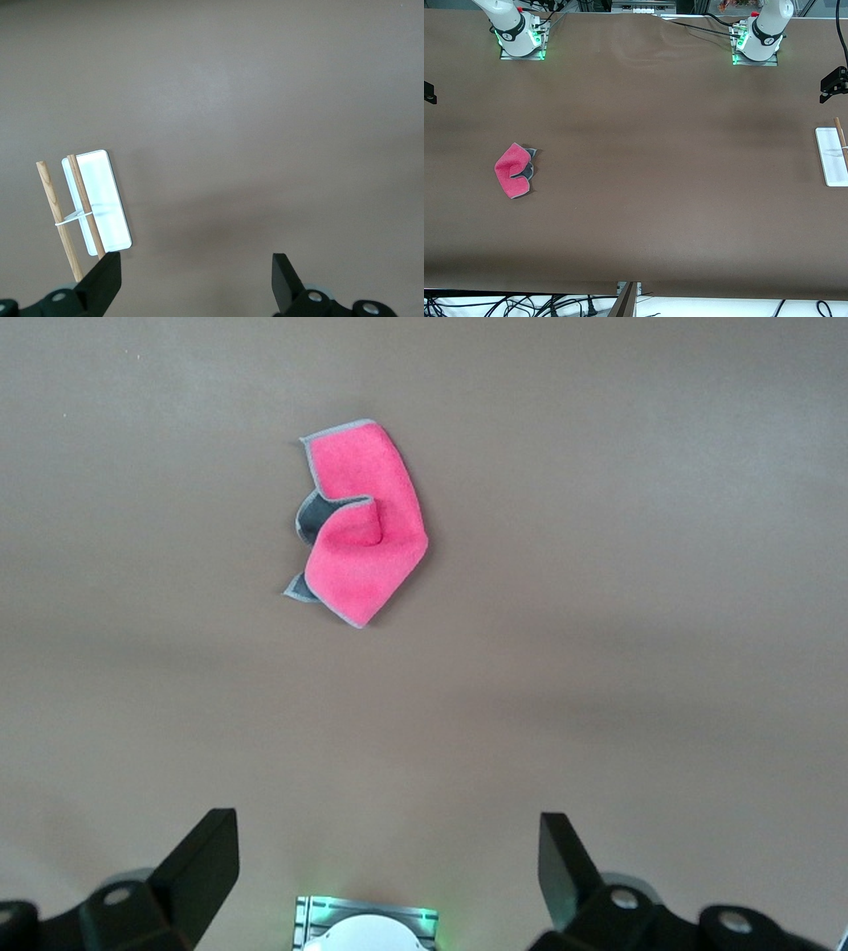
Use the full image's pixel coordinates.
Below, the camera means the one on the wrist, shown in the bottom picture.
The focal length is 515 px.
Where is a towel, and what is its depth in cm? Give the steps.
Position in the image: (361, 530)
Opposite edges: (350, 626), (372, 422)
Size in the image = sqrt((372 - 350)^2 + (626 - 422)^2) = 205 px
True size ≈ 21.4 cm
Distance from the camera = focal length * true size / size in the image = 515 * 21.4 / 205 = 53.8 cm
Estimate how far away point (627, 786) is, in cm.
64.8
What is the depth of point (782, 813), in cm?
66.0
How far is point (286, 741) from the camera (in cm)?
63.0
